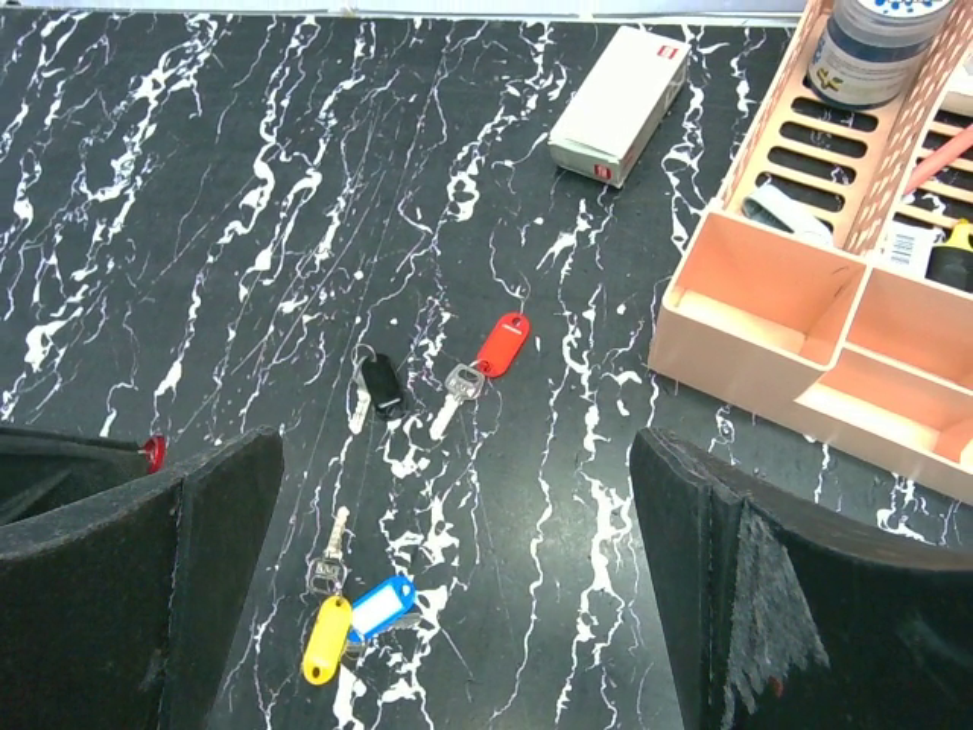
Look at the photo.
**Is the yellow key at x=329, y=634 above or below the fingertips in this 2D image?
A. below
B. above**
A

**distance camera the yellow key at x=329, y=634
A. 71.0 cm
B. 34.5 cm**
B

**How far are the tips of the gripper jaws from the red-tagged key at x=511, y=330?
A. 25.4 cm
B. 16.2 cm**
A

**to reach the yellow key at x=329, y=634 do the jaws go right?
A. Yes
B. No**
B

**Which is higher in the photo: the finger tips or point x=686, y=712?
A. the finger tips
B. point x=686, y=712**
A

